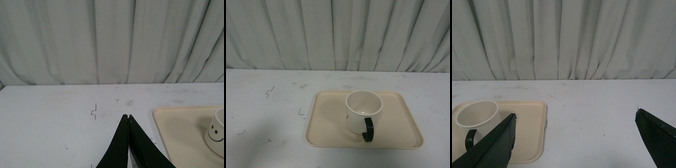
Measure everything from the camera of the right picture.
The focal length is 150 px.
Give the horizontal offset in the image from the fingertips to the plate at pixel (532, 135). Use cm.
7.8 centimetres left
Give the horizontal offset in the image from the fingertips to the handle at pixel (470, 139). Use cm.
19.0 centimetres left
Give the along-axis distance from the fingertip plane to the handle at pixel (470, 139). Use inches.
4.9 inches
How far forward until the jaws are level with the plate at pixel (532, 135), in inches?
7.7 inches
